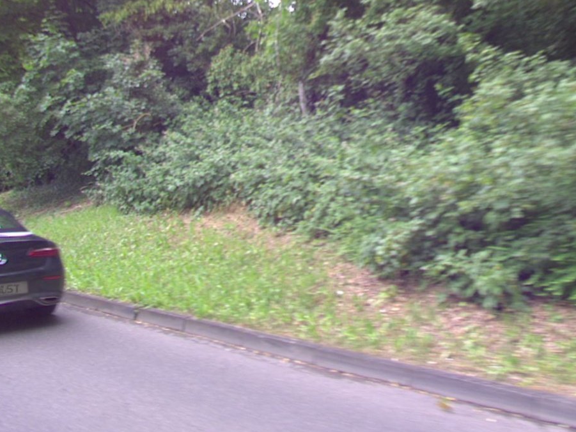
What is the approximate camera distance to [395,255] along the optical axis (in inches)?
247

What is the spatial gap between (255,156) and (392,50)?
339 cm

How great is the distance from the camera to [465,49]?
8.87 meters

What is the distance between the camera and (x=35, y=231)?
716cm

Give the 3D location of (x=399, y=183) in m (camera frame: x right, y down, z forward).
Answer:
(1.19, -0.34, 6.79)

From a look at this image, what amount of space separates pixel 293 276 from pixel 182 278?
5.03 ft

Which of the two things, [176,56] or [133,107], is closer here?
[133,107]

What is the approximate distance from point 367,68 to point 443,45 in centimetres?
193

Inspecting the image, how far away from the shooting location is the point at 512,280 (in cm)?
554

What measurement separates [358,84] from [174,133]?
4027 millimetres

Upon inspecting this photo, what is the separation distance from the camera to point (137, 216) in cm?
1334

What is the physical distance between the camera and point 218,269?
836cm

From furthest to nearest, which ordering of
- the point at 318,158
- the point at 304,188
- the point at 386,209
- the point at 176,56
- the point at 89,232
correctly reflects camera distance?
1. the point at 176,56
2. the point at 89,232
3. the point at 304,188
4. the point at 318,158
5. the point at 386,209

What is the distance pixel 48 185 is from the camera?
23539 mm

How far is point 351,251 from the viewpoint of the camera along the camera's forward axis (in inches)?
308

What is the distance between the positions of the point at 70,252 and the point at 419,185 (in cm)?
374

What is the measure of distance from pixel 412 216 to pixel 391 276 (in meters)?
0.67

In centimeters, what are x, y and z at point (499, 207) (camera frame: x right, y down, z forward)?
(203, -8, 603)

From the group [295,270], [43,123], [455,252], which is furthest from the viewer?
[43,123]

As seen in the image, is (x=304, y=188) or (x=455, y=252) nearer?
(x=455, y=252)

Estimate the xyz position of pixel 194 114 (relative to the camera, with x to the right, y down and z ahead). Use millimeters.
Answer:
(-2059, -2200, 14184)

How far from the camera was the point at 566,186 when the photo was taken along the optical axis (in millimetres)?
5809
